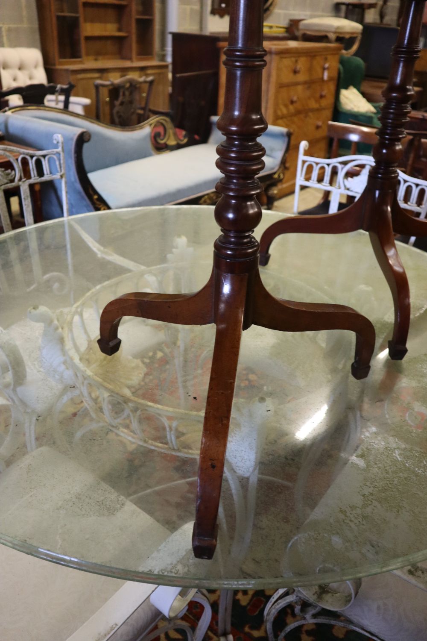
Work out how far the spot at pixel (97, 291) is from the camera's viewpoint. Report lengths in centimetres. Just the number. 234.5
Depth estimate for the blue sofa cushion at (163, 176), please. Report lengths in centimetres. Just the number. 431.1
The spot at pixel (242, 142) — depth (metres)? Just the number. 1.873
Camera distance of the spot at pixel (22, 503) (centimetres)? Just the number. 175.0
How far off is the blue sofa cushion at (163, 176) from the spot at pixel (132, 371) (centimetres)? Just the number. 240.9
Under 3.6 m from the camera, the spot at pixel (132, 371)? yes
